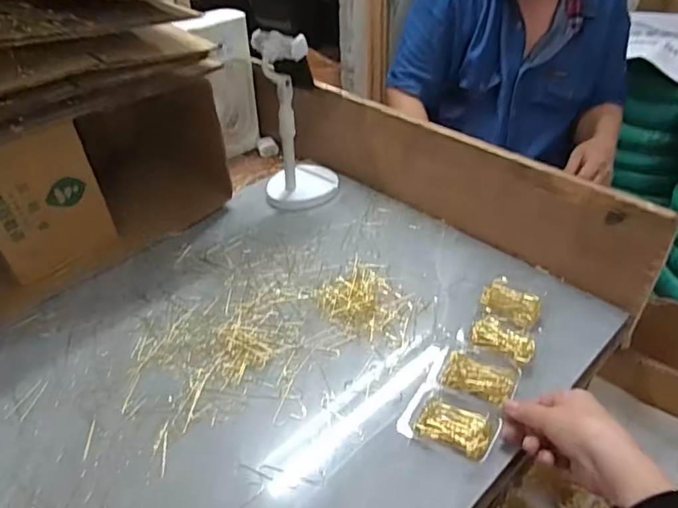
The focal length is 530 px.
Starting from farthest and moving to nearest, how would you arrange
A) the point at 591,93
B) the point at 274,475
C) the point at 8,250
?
the point at 591,93, the point at 8,250, the point at 274,475

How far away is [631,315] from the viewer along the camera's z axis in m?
0.66

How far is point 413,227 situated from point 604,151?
54.4cm

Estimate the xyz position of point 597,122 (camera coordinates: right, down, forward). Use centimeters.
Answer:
(61.1, -31.2, 124.4)

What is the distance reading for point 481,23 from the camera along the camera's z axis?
45.01 inches

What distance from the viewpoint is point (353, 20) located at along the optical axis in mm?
1753

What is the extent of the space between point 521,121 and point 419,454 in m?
0.93

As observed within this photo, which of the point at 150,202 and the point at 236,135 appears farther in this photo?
the point at 236,135

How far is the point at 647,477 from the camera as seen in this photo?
0.39 m

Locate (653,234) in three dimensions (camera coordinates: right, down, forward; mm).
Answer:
(356, -22, 594)

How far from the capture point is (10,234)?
67.9 centimetres

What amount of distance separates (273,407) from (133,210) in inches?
17.97

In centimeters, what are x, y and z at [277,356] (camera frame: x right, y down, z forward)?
(-7.2, 12.0, 61.5)

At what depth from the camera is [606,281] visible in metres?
0.67

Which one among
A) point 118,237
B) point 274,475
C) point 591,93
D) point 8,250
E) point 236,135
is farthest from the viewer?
point 591,93

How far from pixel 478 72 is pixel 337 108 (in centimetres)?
46.1

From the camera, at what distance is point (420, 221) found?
2.749 feet

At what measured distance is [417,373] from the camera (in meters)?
0.58

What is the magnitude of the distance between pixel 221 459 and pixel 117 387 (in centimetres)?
15.8

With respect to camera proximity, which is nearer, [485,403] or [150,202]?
[485,403]

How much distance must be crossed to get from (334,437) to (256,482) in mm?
87

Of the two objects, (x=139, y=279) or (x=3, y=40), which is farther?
(x=139, y=279)

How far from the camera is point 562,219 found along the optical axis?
2.214ft
